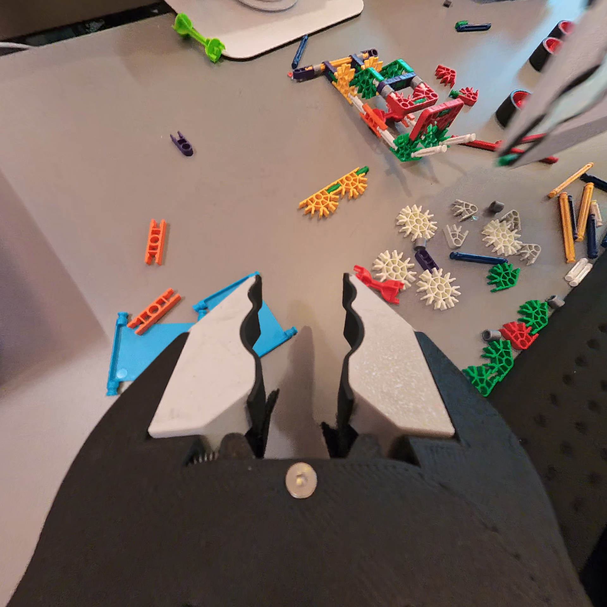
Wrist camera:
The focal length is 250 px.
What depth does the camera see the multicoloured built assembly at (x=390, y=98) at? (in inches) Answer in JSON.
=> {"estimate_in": 9.2}
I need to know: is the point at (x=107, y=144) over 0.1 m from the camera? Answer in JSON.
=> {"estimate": true}
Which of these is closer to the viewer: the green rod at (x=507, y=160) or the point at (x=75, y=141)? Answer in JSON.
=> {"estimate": "green rod at (x=507, y=160)"}
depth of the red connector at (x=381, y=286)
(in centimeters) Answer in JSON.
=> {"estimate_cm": 20.5}
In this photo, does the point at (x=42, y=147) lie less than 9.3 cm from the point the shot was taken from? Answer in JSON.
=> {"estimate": false}
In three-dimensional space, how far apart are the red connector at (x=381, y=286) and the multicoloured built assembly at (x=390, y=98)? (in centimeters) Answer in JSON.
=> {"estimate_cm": 17.8}
